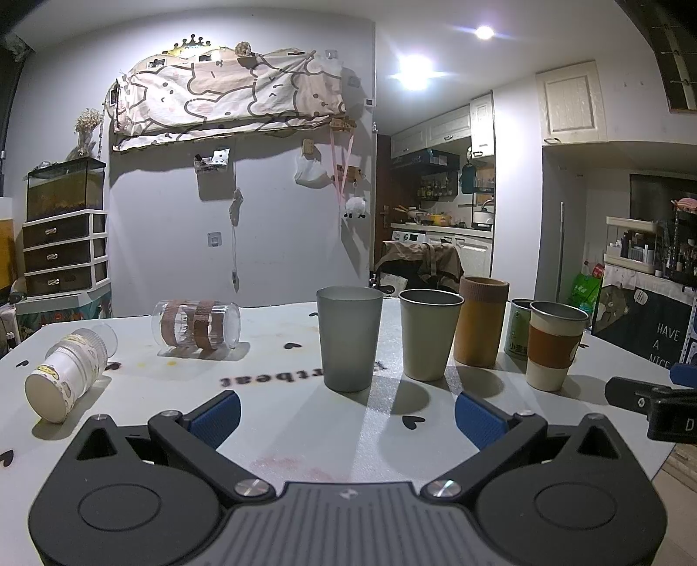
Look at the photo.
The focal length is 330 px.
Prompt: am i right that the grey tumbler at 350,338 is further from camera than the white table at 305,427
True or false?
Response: true

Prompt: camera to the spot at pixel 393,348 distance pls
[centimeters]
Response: approximately 49.5 cm

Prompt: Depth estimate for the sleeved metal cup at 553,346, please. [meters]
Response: approximately 0.331 m

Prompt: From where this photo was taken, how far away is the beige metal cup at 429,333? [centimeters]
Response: approximately 37.0 cm

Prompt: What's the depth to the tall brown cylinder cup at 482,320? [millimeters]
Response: approximately 415 mm

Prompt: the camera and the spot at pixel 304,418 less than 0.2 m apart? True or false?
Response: false

